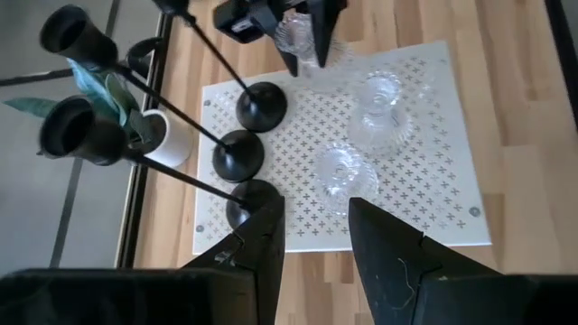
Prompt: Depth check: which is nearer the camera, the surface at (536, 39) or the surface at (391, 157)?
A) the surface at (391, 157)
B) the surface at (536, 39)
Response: A) the surface at (391, 157)

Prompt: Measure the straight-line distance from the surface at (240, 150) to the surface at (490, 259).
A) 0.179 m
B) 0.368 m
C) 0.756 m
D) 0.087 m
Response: B) 0.368 m

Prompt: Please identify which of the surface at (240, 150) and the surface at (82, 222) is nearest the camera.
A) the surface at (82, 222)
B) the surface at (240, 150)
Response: B) the surface at (240, 150)

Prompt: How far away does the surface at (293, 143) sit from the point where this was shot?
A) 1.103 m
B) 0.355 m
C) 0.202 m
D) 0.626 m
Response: B) 0.355 m

